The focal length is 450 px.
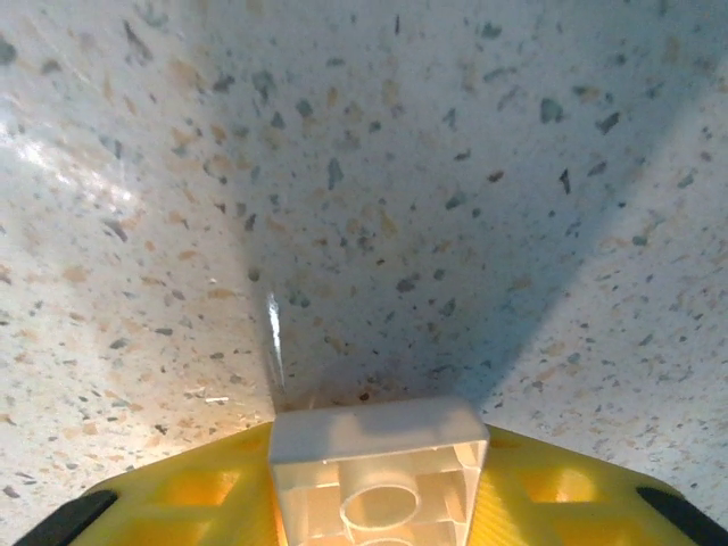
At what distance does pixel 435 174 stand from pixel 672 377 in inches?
3.10

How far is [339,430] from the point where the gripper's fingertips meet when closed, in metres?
0.020

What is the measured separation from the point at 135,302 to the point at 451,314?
5.4 centimetres

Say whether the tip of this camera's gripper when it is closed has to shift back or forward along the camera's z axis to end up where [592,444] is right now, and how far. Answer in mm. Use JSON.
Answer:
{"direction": "forward", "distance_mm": 18}

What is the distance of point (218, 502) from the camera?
72 millimetres

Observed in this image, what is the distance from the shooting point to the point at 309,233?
0.227ft

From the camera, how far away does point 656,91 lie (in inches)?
2.54

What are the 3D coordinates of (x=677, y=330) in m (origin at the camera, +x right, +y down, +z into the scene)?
(0.066, 0.011, 0.093)

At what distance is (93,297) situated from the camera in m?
0.070

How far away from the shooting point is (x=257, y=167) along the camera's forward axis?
0.063m

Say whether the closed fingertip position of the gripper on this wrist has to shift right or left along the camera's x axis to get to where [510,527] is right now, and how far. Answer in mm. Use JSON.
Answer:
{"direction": "right", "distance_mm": 17}

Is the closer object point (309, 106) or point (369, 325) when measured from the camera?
point (309, 106)

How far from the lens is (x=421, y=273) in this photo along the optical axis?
0.249 ft

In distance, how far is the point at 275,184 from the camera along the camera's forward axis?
0.064 metres

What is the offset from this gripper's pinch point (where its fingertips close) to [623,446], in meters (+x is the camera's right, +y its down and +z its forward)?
(0.065, 0.009, 0.020)

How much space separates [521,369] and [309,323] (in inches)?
1.80

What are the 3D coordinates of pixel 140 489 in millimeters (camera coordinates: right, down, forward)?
(-32, 30, 63)

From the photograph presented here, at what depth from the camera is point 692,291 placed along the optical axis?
87mm

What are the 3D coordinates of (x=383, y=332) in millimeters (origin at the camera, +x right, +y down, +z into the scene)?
(3, 10, 82)

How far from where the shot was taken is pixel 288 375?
0.084 metres

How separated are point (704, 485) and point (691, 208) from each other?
10.0 centimetres

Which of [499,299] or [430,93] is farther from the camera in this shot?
[499,299]

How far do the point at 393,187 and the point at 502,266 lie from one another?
0.025 meters
